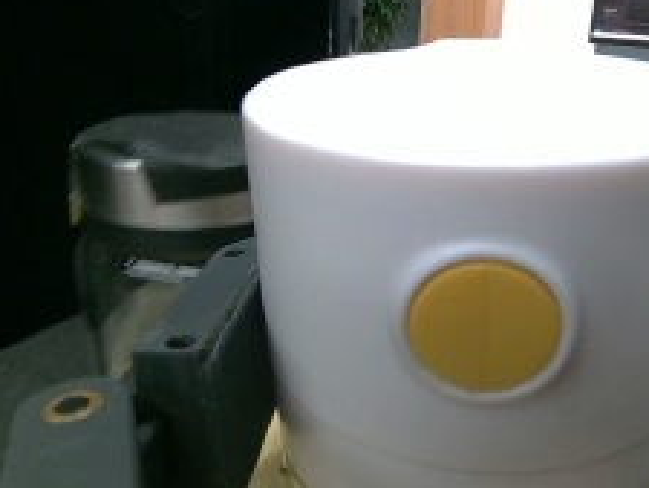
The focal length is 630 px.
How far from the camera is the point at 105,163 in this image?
0.455 ft

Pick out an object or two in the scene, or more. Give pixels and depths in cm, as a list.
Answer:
- dark-lidded jar (148,238): 14.1 cm
- white lid (488,238): 5.6 cm

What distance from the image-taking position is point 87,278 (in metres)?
0.156

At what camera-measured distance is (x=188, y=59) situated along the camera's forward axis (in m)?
1.516

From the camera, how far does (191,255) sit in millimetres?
143

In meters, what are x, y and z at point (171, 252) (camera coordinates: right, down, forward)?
(-0.032, 0.002, 0.143)

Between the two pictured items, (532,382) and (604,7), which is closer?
(532,382)

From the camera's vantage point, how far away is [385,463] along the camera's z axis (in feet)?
0.229

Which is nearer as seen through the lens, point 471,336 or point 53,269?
point 471,336

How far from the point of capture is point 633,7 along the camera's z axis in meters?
1.521

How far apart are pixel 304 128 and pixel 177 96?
1595 millimetres

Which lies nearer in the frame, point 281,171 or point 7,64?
point 281,171

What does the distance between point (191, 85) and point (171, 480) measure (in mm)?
1547

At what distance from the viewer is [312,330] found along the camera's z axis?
7.0 centimetres

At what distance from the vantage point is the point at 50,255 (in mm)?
1497

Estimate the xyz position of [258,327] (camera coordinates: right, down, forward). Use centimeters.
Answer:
(-0.8, 1.1, 8.5)

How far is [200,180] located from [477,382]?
8.9cm
